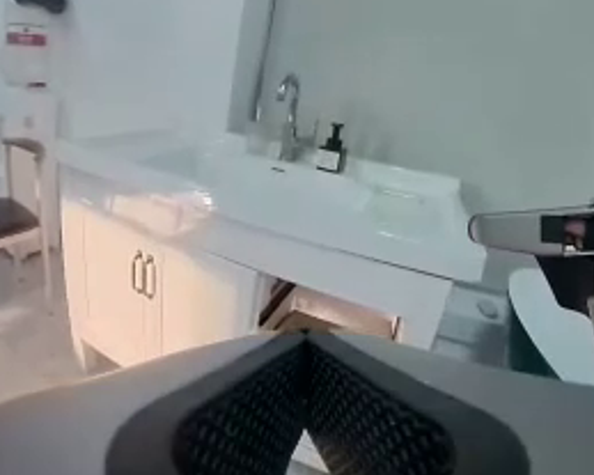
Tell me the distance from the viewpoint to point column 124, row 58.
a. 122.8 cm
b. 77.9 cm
a.
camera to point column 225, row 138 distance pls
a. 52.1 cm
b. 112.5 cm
b.
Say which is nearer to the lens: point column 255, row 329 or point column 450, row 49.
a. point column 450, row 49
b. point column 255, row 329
b.
